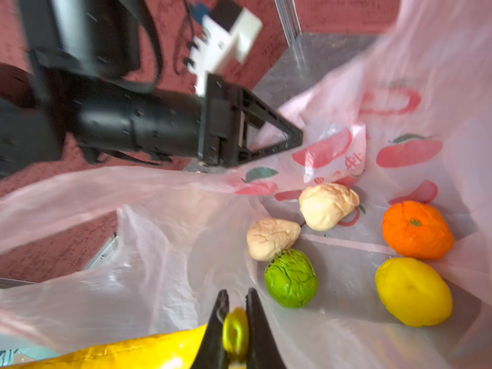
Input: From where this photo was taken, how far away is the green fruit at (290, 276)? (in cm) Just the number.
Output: 28
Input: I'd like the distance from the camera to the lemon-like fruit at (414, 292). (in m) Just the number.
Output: 0.22
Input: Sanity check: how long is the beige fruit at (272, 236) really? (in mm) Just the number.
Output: 82
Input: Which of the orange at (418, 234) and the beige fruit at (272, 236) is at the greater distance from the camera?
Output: beige fruit
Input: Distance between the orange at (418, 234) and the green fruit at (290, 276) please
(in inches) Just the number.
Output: 6
